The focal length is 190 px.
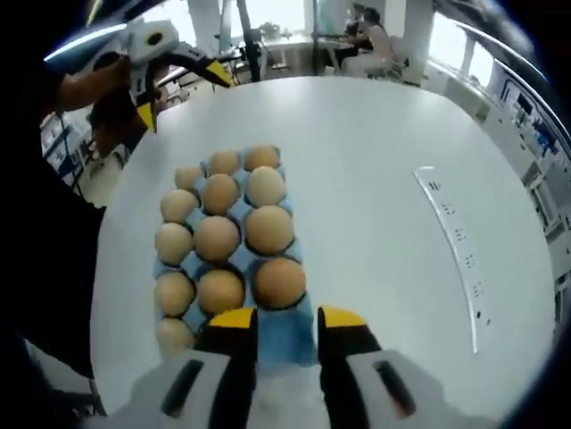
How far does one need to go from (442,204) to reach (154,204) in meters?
0.419

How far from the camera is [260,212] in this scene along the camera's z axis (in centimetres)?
14.6

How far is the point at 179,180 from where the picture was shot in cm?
18.7

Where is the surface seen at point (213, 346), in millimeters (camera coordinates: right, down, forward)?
(-33, 56, 64)

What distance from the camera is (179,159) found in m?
0.274

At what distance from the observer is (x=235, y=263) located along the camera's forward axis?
14.2 centimetres

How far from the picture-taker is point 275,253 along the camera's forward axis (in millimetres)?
146

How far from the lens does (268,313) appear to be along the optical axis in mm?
129

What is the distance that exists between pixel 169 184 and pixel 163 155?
0.329ft

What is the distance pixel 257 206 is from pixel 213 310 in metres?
0.099

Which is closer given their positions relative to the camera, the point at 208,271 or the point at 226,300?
the point at 226,300

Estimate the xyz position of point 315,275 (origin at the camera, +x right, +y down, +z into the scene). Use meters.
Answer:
(0.025, 0.051, 0.168)

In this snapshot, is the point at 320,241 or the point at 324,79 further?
the point at 324,79

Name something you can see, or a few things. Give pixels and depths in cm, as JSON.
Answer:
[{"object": "brown eggs", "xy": [268, 228], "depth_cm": 14.1}, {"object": "blue moulded egg tray", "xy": [287, 344], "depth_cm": 11.9}]

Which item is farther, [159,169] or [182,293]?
[159,169]

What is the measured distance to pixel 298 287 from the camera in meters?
0.124

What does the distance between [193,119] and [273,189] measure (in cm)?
35.2

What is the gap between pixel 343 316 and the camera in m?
0.084
